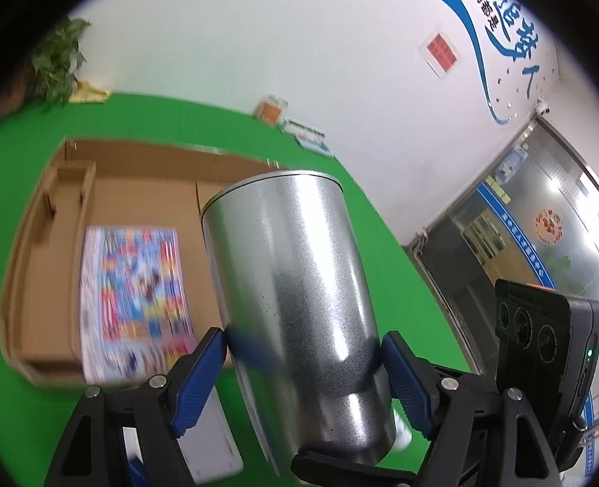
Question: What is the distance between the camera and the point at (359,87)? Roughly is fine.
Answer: 925 millimetres

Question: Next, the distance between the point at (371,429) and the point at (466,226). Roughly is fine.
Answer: 2627 millimetres

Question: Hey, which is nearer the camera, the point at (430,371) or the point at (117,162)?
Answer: the point at (430,371)

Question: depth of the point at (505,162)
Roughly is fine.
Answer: 1683 millimetres

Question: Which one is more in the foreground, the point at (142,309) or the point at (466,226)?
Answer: the point at (142,309)

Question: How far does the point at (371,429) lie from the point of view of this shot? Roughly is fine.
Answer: 90 millimetres

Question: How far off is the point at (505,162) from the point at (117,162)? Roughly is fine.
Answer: 2746 millimetres

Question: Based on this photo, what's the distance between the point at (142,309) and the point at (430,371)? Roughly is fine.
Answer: 256 millimetres

